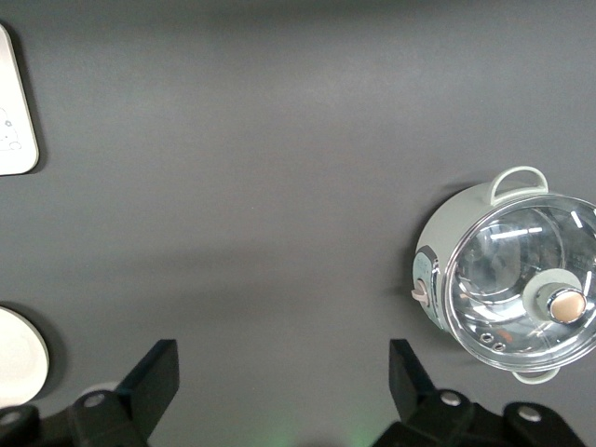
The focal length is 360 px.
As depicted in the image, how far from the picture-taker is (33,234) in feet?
1.902

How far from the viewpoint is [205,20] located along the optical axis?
506mm

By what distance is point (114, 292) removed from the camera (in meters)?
0.602

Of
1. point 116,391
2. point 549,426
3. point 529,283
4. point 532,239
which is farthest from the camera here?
point 532,239

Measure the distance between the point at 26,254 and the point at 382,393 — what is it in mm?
652

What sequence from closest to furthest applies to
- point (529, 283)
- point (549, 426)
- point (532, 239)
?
point (549, 426) < point (529, 283) < point (532, 239)

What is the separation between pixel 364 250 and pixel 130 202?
0.380 metres

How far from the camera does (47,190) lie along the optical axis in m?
0.563

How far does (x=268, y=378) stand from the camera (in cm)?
63.8

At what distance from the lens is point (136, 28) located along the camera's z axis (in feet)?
1.670

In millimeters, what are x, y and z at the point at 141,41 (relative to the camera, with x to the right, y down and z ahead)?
(-229, -264, 513)

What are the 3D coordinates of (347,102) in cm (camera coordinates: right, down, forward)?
(7.0, -18.0, 53.0)

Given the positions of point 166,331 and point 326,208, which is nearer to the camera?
point 326,208

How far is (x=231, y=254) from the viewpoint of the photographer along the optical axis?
1.919 feet

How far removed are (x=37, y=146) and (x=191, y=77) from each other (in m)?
0.262

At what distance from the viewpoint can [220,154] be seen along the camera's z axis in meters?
0.548

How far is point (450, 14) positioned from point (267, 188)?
0.359 meters

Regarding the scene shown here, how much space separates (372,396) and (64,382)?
556mm

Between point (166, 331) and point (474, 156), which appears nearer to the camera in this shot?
point (474, 156)

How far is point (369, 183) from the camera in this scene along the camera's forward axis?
1.830ft

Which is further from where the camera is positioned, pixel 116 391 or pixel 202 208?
pixel 202 208

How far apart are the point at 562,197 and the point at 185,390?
66.2 cm

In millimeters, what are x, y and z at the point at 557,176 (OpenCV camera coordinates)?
(398, -75, 553)
